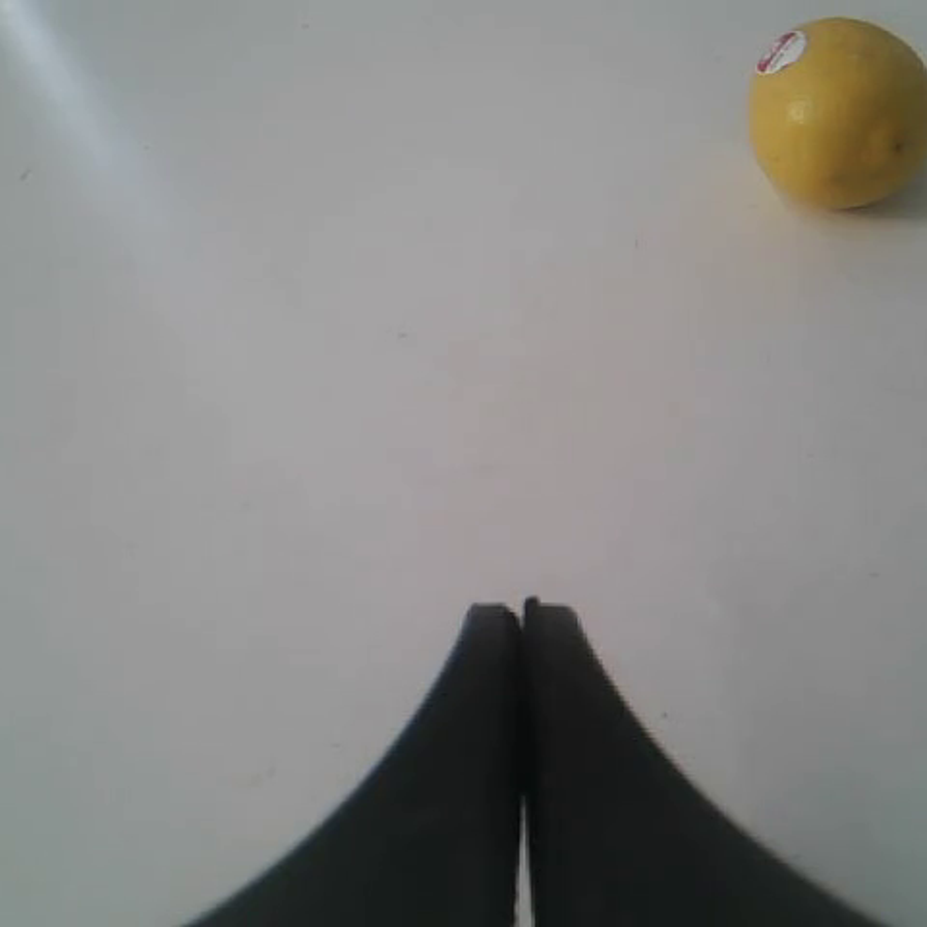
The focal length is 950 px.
fingertip-to-lemon lateral offset = 99 mm to the right
lens-to-lemon distance = 288 mm
up-down alignment to the lemon, tool frame = 57 mm up
